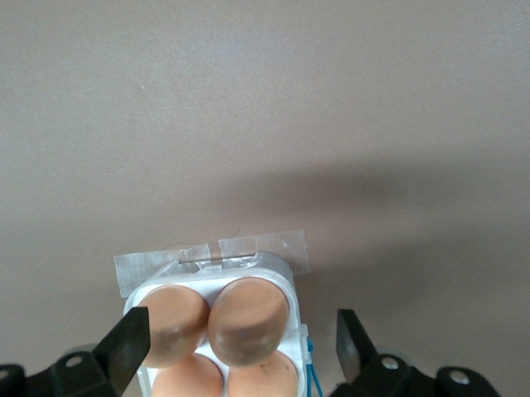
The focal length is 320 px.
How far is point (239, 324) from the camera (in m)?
0.157
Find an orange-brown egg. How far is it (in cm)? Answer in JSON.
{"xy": [194, 376], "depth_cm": 17.7}
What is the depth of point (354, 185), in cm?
20.1
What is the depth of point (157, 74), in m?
0.196
